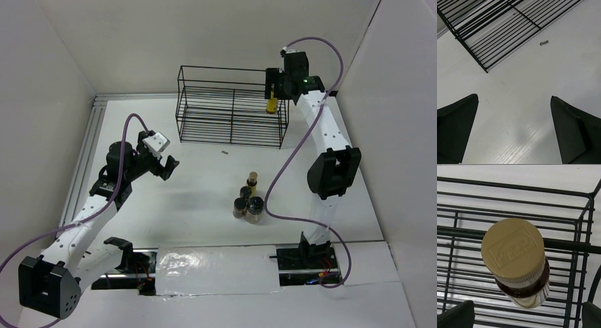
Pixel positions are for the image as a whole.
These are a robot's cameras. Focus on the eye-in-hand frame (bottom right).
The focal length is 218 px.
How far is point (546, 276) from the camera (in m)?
0.140
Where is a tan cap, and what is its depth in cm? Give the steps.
Pixel: (514, 251)
Edges: (481, 253), (544, 253)
Size in pixels = 544 - 481 = 63 px
Actual size: about 2.8 cm
Depth = focal length * actual size / size in pixels = 218 * 2.8 / 63 = 9.7 cm
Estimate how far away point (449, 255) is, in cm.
38.6
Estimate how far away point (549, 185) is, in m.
0.387
